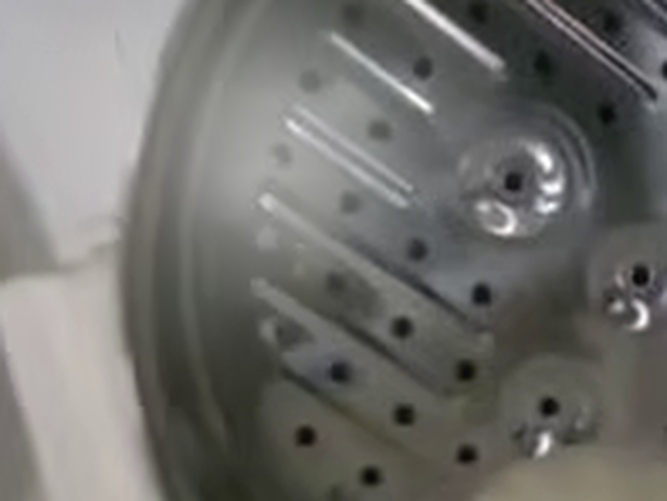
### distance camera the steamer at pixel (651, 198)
about 34.9 centimeters

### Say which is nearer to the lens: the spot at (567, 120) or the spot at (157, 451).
the spot at (157, 451)

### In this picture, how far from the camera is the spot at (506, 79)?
about 34.6 centimeters

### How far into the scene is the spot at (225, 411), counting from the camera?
about 35.6 centimeters

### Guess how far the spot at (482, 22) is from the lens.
about 34.4 centimeters

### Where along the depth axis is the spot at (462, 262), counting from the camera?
about 35.4 centimeters

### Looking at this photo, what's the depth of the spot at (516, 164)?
about 34.9 centimeters

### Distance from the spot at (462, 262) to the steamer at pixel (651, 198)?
about 6.4 centimeters

